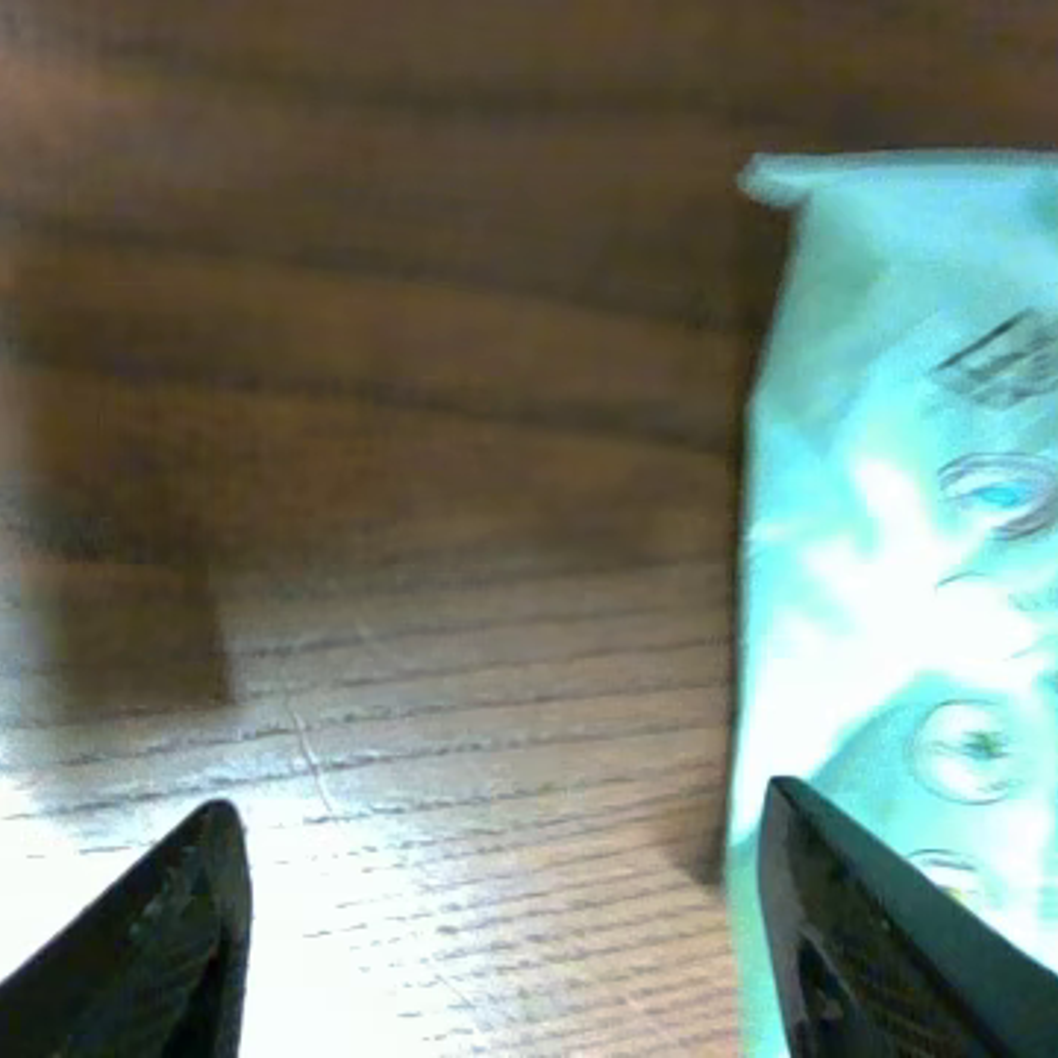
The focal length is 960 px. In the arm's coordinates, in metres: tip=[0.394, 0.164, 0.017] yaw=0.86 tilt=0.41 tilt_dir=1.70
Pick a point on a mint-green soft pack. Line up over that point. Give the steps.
Mint-green soft pack: at (1030, 395)
Going straight down, the gripper lands at: (424, 777)
Gap right in the image ≈ 0.072 m
Gap up in the image ≈ 0.047 m
Image right, in the arm's axes = (cos(yaw), sin(yaw)) = (cos(0.86), sin(0.86)) = (0.652, 0.758)
Image up, in the arm's axes = (-sin(yaw), cos(yaw)) = (-0.758, 0.652)
Move = gap right × image right + gap up × image up = 0.072 × (0.652, 0.758) + 0.047 × (-0.758, 0.652) = (0.011, 0.085) m
Target = tip + move = (0.394, 0.164) + (0.011, 0.085) = (0.405, 0.249) m
Length of the move = √(0.011² + 0.085²) = 0.086 m
Lined up already (within 0.02 m)? 0.086 ≥ 0.02, so no
